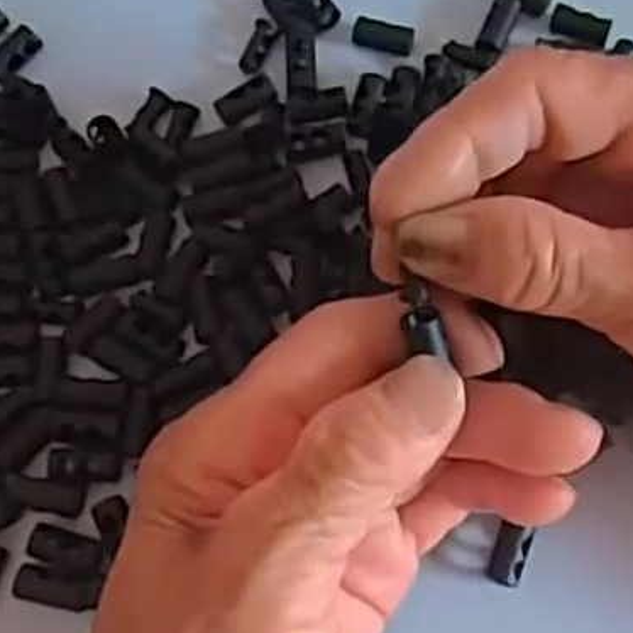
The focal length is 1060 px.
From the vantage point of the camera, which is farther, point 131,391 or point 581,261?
point 131,391

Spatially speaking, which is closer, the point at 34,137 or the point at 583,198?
the point at 583,198

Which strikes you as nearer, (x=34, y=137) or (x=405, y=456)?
(x=405, y=456)

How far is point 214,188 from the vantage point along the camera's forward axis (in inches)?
11.96

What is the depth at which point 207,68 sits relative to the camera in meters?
0.320

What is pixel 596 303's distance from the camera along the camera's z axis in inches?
7.92

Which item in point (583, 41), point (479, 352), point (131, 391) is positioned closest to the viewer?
point (479, 352)

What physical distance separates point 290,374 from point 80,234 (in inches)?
4.04

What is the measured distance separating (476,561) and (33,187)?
0.159 m

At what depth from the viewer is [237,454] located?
0.224 metres

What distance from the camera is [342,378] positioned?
22.6cm

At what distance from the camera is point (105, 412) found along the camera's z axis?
11.24 inches

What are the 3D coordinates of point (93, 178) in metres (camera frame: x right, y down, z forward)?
(-0.063, -0.039, 0.308)

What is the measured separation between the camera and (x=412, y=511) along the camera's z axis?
9.71 inches

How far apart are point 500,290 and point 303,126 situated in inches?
4.77

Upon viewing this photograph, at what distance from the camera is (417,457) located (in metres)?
0.213

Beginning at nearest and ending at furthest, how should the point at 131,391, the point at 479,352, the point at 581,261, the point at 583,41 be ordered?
the point at 581,261 → the point at 479,352 → the point at 131,391 → the point at 583,41

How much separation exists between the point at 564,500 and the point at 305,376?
6.2 centimetres

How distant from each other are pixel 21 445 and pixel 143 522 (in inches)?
2.96

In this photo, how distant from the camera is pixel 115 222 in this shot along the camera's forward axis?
0.998 feet

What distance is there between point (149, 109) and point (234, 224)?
45 millimetres

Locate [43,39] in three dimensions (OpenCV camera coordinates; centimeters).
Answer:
(-8.3, -8.4, 32.6)

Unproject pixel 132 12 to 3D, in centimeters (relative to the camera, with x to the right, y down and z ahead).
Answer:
(-5.7, -9.4, 33.0)
